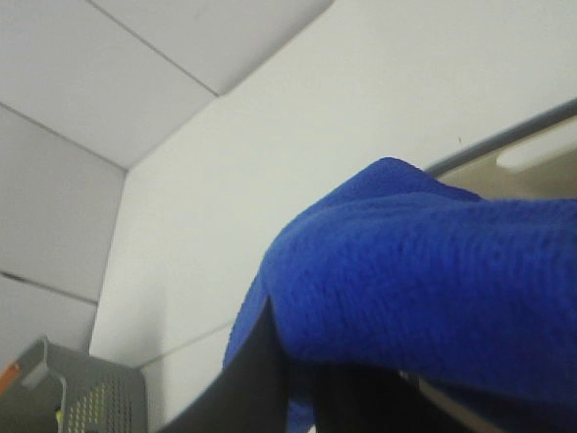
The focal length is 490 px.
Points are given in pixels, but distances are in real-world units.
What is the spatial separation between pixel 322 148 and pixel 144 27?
1.431ft

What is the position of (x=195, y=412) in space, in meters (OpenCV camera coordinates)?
(-0.013, 0.028, 0.072)

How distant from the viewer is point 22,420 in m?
0.853

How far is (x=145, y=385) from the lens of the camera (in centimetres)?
83.5

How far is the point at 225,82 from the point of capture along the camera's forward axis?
40.63 inches

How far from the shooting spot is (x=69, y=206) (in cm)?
112.5

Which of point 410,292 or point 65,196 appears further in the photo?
point 65,196

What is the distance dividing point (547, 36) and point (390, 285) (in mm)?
568

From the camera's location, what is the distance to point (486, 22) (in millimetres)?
605

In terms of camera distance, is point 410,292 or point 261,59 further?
point 261,59

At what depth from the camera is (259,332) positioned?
9.7 cm

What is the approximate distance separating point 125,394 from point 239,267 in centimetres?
26.7

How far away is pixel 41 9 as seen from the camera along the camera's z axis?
88.0cm

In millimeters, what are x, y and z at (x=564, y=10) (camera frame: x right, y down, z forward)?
(302, -226, 531)

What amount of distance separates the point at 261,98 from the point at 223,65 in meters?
0.125

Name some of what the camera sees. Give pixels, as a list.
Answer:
- folded towel (445,280)

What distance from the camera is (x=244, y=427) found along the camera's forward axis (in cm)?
6.7

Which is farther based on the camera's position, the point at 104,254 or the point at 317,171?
the point at 104,254
